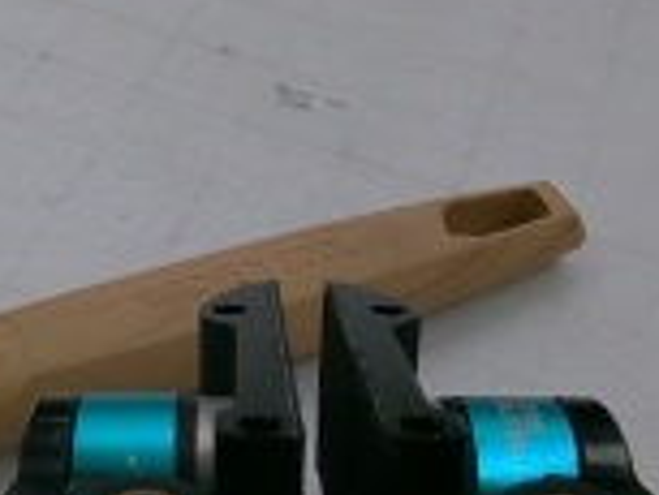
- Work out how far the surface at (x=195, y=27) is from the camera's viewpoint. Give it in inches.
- 8.7 inches
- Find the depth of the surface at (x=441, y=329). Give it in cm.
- 17.5 centimeters
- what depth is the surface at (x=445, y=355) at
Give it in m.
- 0.172 meters
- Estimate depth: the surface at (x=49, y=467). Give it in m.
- 0.073 meters
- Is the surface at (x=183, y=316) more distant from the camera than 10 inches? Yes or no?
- no
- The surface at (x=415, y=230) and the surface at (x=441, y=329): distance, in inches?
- 0.8 inches
